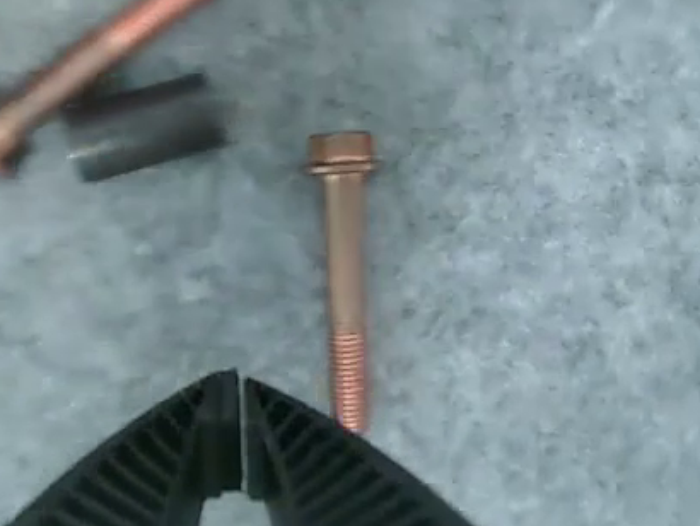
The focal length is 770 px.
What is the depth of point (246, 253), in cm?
19.3
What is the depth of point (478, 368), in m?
0.20
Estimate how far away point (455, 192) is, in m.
0.20
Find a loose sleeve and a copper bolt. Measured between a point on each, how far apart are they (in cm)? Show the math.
Loose sleeve: pixel (142, 128), depth ≈ 17.3 cm
Copper bolt: pixel (342, 280), depth ≈ 18.7 cm
Gap in the image plane ≈ 5.7 cm
Depth gap = 18.7 − 17.3 = 1.4 cm
Straight-line distance = √(gap in the image plane² + depth gap²) = √(5.7² + 1.4²) = 5.9 cm
